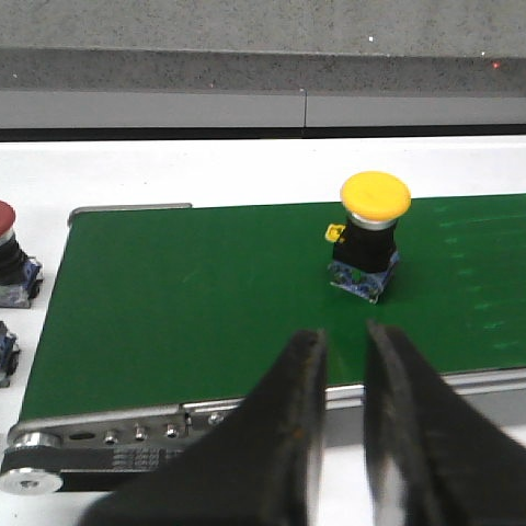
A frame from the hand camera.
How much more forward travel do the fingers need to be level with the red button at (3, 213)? 24.0cm in the pointing direction.
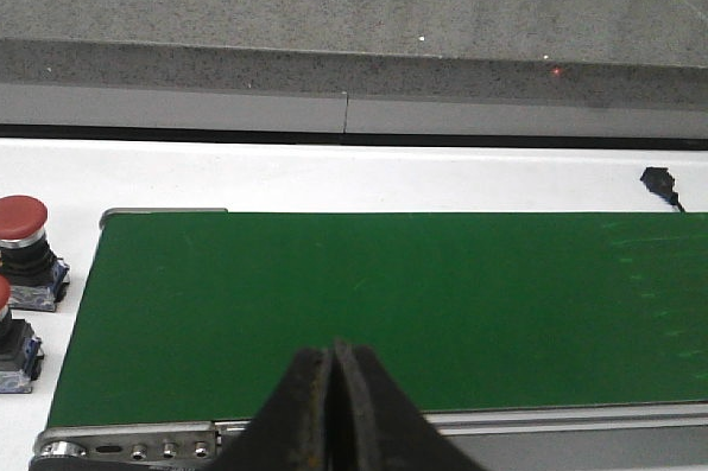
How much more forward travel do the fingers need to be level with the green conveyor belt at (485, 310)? 21.0cm in the pointing direction.
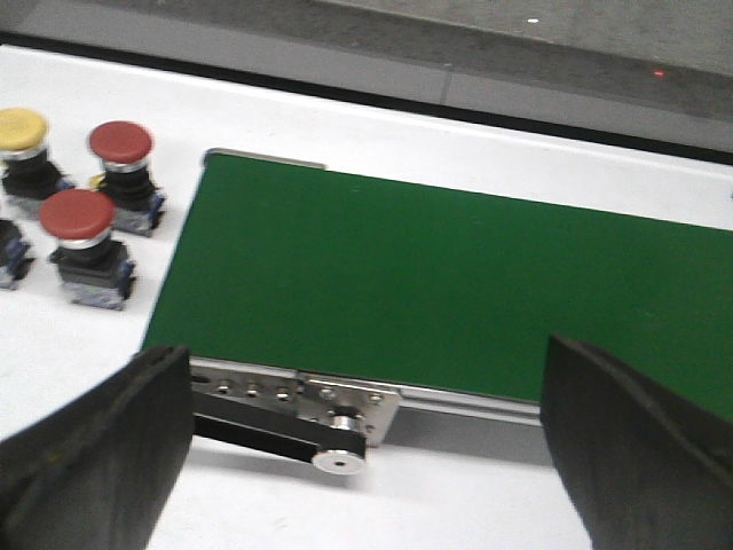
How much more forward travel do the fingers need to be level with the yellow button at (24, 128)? 25.8cm in the pointing direction.
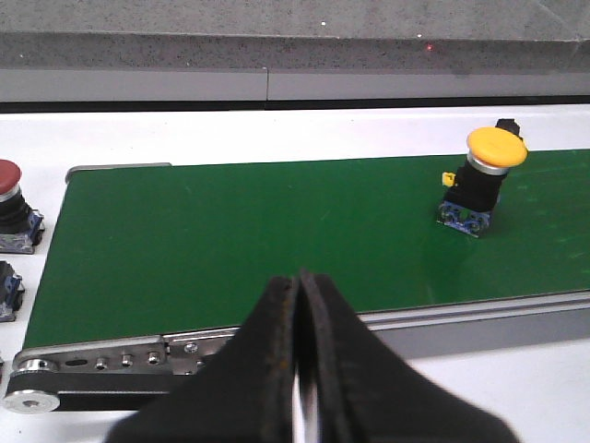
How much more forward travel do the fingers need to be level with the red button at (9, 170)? 23.8cm in the pointing direction.
